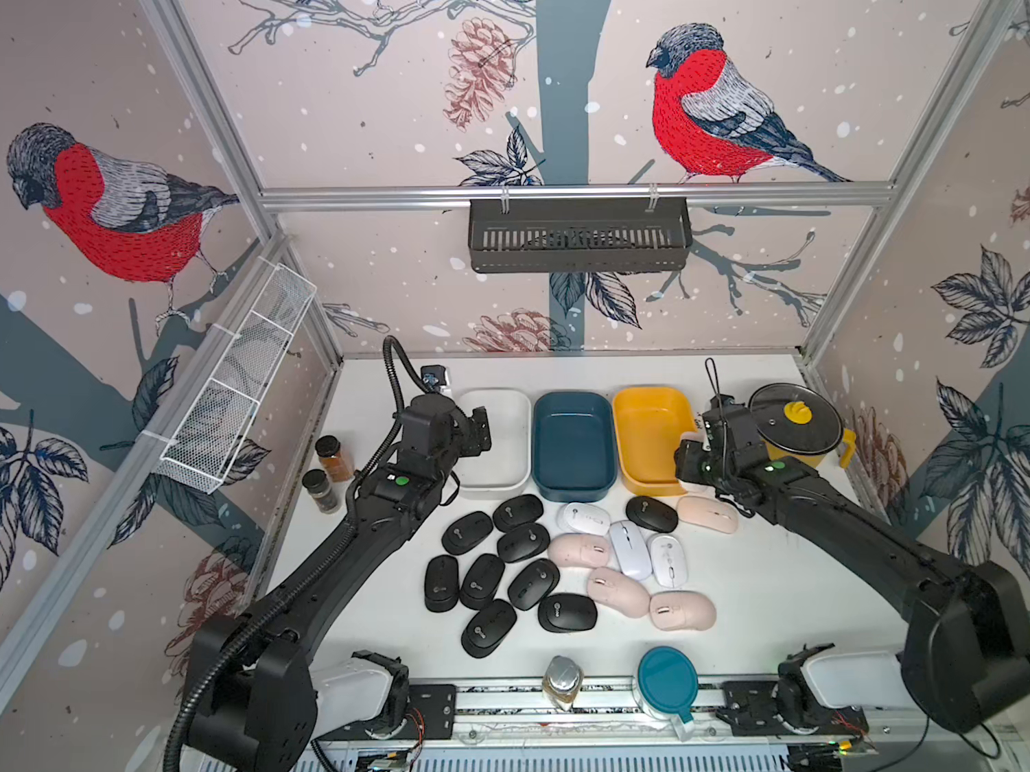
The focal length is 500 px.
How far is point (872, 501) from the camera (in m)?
1.03
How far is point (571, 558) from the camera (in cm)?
87.5
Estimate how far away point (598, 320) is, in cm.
121.2
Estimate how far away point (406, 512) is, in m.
0.57
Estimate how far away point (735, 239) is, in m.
1.04
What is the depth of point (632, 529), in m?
0.93
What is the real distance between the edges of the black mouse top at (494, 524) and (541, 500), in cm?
10.0
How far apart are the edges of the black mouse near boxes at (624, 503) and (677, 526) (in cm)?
10.6
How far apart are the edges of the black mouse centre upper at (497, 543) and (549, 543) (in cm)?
9.5
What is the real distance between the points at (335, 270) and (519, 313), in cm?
41.9
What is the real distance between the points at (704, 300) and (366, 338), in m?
0.82
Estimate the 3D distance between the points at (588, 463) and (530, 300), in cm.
41.4
